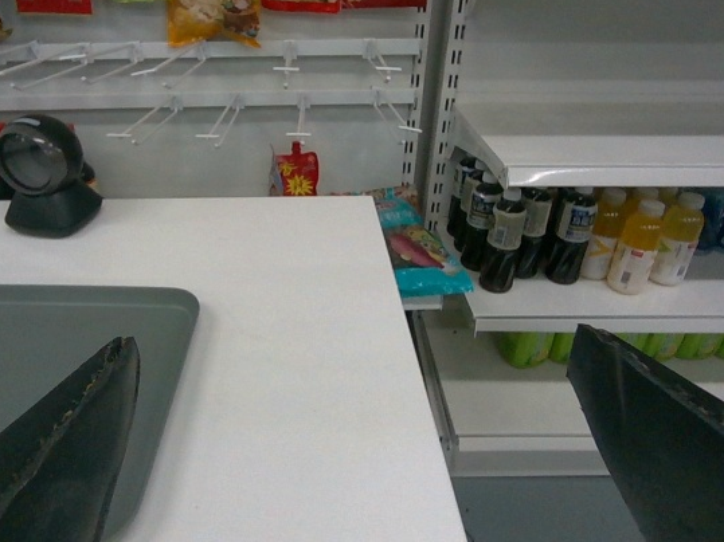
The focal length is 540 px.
Operator: Right or left: which way to slide the gripper toward the checkout @ column 296, row 301?
Robot: left
Operator: How far ahead of the fingertips is the checkout @ column 296, row 301, measured along the gripper's pointing direction? No need to be exact.
Robot: 34 cm
